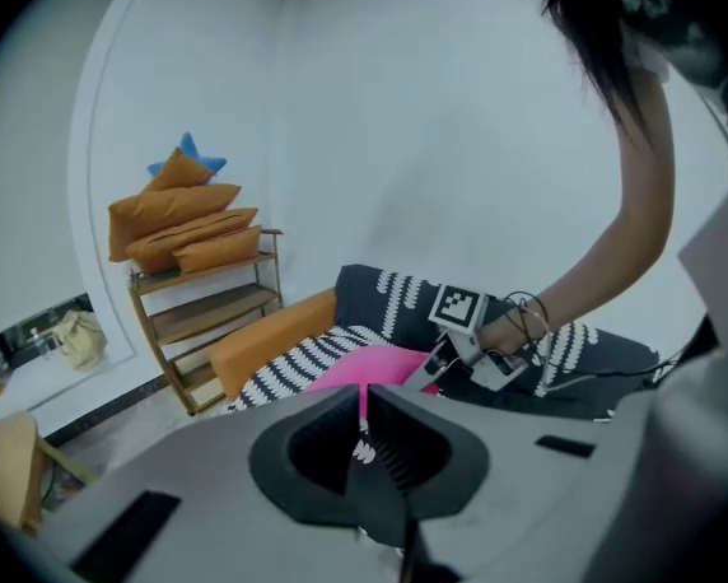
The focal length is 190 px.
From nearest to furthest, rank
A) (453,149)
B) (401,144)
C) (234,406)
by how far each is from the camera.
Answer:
(234,406), (453,149), (401,144)

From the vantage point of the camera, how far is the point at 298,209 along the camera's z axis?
991 millimetres

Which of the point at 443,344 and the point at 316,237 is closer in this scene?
the point at 443,344

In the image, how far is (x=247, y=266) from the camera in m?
1.051

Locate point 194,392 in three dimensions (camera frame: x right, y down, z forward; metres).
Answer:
(-0.783, 0.476, 0.648)

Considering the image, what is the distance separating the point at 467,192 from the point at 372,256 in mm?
471

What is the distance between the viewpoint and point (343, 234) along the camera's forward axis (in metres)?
0.905

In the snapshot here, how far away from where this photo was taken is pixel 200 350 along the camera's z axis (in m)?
0.866

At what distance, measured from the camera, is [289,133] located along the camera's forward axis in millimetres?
852

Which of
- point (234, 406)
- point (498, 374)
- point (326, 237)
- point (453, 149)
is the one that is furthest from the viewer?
point (326, 237)

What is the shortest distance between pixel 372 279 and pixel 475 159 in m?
0.613

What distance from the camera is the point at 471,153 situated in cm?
53.5

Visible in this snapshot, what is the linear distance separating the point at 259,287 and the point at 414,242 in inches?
36.08

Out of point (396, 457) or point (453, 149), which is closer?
point (396, 457)

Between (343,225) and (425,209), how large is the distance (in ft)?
1.299

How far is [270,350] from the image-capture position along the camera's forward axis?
0.586 metres

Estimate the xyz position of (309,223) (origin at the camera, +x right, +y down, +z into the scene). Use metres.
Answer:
(-0.294, -0.372, 0.984)

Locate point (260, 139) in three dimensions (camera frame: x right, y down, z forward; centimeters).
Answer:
(-58.5, -86.4, 82.7)

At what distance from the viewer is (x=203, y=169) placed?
20.67 inches

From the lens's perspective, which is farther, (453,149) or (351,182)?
(351,182)

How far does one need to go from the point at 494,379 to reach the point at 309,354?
60.2 cm

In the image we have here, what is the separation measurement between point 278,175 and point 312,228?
0.405 metres

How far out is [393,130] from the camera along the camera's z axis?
627 millimetres
